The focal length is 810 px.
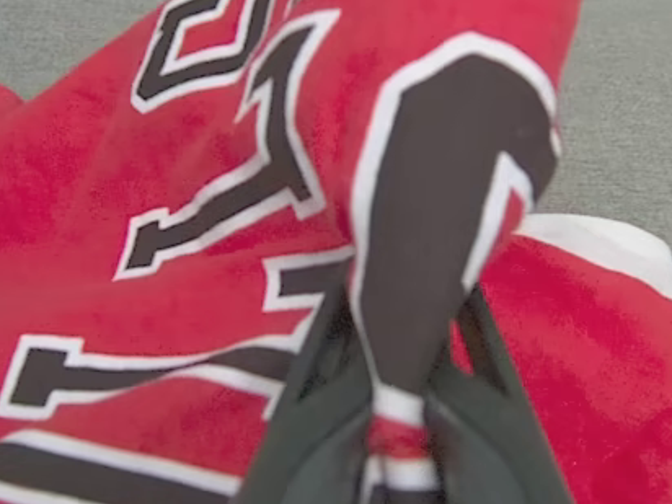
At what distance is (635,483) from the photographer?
0.682ft

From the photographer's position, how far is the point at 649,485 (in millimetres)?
208

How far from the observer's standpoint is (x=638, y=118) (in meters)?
0.30

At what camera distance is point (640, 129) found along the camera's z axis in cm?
29.4

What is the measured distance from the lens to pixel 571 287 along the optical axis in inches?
8.76

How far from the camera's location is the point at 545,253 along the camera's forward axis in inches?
8.89

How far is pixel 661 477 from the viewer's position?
208mm

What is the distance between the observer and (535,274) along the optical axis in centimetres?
22.4
